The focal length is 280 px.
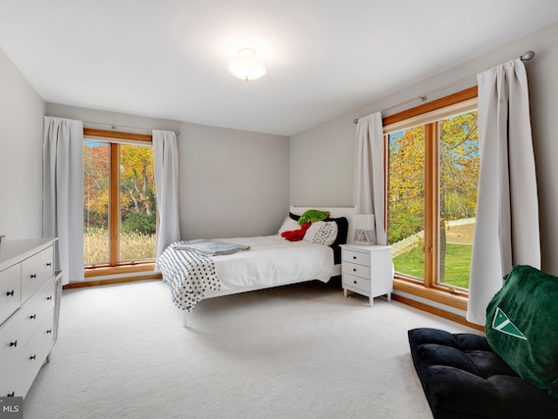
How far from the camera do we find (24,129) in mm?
2800

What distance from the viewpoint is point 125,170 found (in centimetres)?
408

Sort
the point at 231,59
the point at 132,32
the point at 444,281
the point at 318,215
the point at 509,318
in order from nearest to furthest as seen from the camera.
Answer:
the point at 509,318
the point at 132,32
the point at 231,59
the point at 444,281
the point at 318,215

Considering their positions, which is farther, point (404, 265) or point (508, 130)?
point (404, 265)

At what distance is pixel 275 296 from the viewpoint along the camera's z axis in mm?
3469

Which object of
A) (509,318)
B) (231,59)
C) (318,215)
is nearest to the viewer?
(509,318)

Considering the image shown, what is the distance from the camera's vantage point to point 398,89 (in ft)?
10.7

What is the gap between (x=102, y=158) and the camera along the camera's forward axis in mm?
3947

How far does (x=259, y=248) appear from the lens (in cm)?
338

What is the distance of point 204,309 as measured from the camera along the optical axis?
2993 millimetres

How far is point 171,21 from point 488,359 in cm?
299

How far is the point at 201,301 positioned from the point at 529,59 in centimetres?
377

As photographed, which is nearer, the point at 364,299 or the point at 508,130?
the point at 508,130

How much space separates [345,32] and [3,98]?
2959mm

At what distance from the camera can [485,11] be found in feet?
6.49

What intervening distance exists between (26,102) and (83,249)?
1915 millimetres

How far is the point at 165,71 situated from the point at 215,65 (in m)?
0.53

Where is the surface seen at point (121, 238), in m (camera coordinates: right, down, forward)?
(-2.38, 0.44, 4.06)

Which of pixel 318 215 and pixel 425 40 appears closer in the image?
pixel 425 40

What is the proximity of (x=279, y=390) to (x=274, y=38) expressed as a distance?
8.32 ft

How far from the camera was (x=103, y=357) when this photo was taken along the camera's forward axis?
2004 mm

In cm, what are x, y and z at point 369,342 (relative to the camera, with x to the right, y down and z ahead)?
(74, 110, 231)

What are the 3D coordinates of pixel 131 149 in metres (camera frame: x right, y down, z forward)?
(-2.25, -0.91, 4.12)
